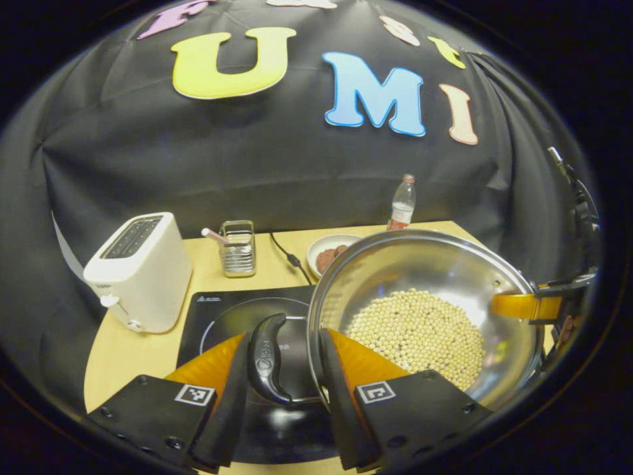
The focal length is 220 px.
Question: Which has the larger depth value, the point at <144, 184> or the point at <124, 330>?
Answer: point at <144, 184>

Question: Which has the larger depth value, the point at <223, 299> or the point at <425, 217>?
Answer: point at <425, 217>

Question: Which has the larger depth value, the point at <333, 208> or the point at <325, 146>?
Answer: point at <333, 208>

Question: distance from camera to the point at <273, 189>? [mm] Roughly is fine. Digits only.
Answer: 573

Question: Roughly how far is the point at <333, 208> from the point at <223, 299> in the actual scene? [mm] Roughly is fine. Digits only.
Answer: 456

Question: Give the 3D distance separating the point at <124, 330> and the point at <144, 184>. [mm] Roughly is fine. Digits only.
Answer: 453

Question: How much is the distance from the point at <425, 217> to the point at <325, 146>? [mm] Roughly is fine. Digits only.
Answer: 516

